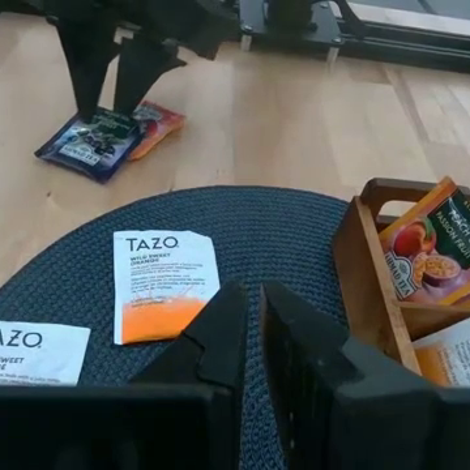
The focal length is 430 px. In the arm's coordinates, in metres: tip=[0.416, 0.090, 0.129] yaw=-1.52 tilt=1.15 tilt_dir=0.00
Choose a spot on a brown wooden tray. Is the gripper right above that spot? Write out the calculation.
Brown wooden tray: pixel (389, 321)
Spot straight below the gripper: (208, 467)
Error right in the picture: about 0.089 m
Error up in the picture: about 0.058 m
Picture right, in the arm's axes = (cos(yaw), sin(yaw)) = (cos(-1.52), sin(-1.52)) = (0.051, -0.999)
Picture up, in the arm's axes = (-sin(yaw), cos(yaw)) = (0.999, 0.051)
Move = error right * picture right + error up * picture up = 0.089 * (0.051, -0.999) + 0.058 * (0.999, 0.051) = (0.062, -0.086) m
New position = tip + move = (0.416, 0.090) + (0.062, -0.086) = (0.478, 0.004) m
Length of the move = sqrt(0.062^2 + (-0.086)^2) = 0.106 m
Lined up (within 0.02 m)? 0.106 >= 0.02, so no
